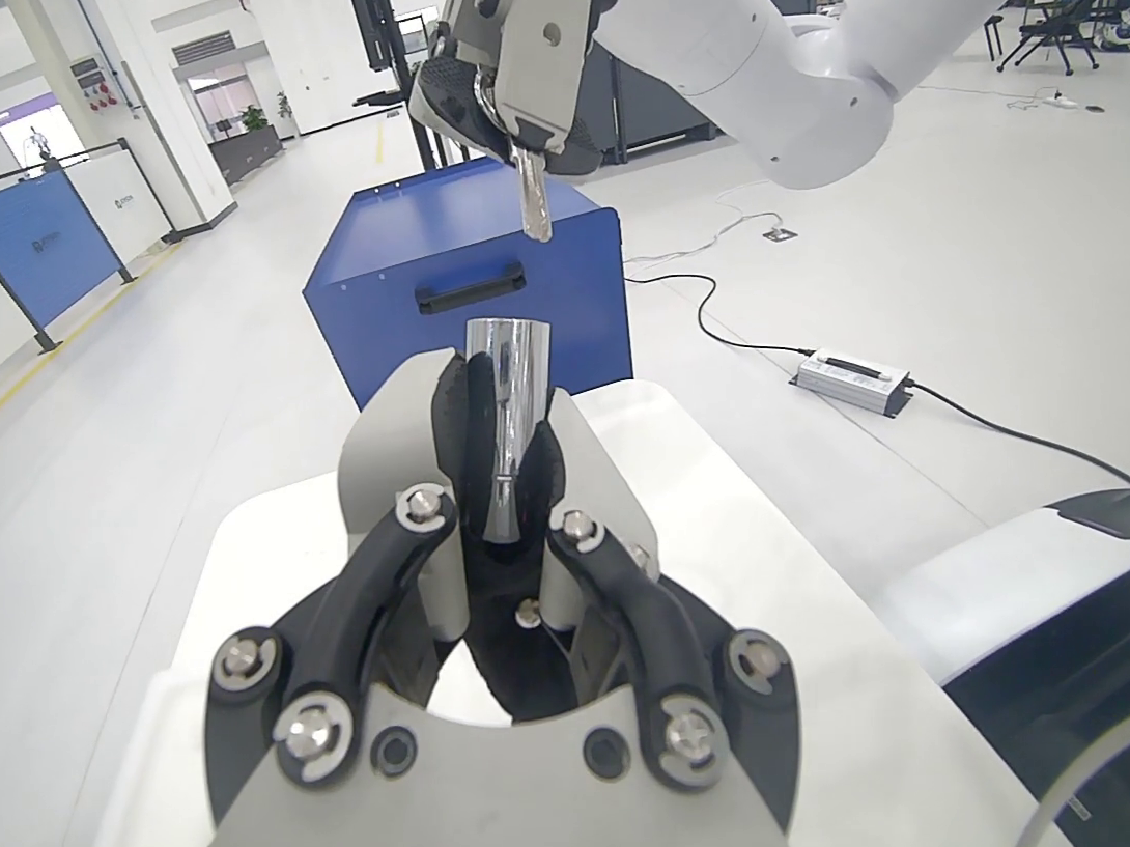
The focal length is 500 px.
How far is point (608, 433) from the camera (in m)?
0.603
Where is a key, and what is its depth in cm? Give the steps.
Pixel: (533, 193)
Edge pixels: (527, 151), (539, 241)
Apparent size = √((539 − 527)² + (241 − 151)²) = 91 px
Physical size ≈ 2.4 cm
Distance from the camera = focal length × physical size ÷ apparent size = 500 × 2.4 ÷ 91 = 13.2 cm
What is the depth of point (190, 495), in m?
1.723
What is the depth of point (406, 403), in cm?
10.1
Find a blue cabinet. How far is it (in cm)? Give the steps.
Pixel: (474, 283)
Edge pixels: (304, 291), (621, 269)
Apparent size = √((621 − 304)² + (291 − 269)²) = 318 px
Physical size ≈ 41.1 cm
Distance from the camera = focal length × physical size ÷ apparent size = 500 × 41.1 ÷ 318 = 64.6 cm
